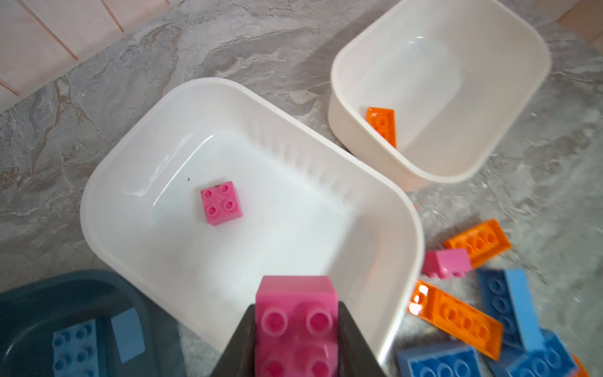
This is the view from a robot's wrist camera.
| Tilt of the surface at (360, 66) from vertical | 10 deg |
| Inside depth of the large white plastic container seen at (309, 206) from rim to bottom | 6.4 cm |
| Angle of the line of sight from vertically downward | 19 deg |
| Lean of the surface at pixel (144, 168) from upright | 9 deg |
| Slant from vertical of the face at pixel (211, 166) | 87 deg |
